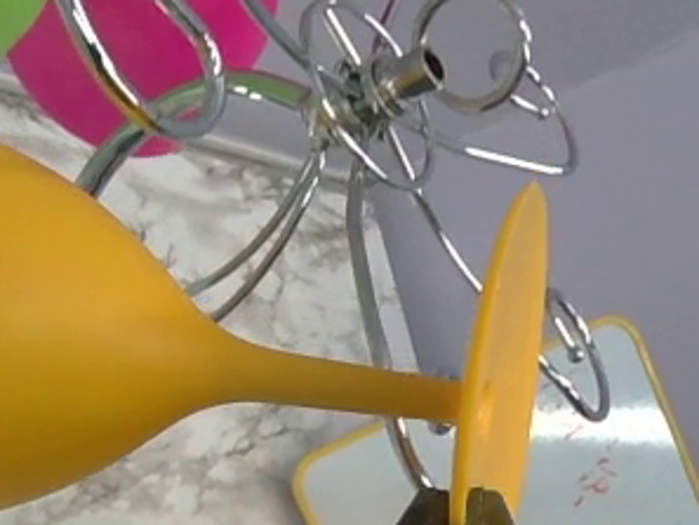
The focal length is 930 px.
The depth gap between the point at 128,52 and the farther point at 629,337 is 316 mm.
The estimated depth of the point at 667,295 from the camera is 799 mm.
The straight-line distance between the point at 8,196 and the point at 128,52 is 211 mm.
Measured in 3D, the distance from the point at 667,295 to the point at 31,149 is 517 mm.
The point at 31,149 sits 615 mm from the camera.
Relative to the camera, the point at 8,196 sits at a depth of 156 mm.
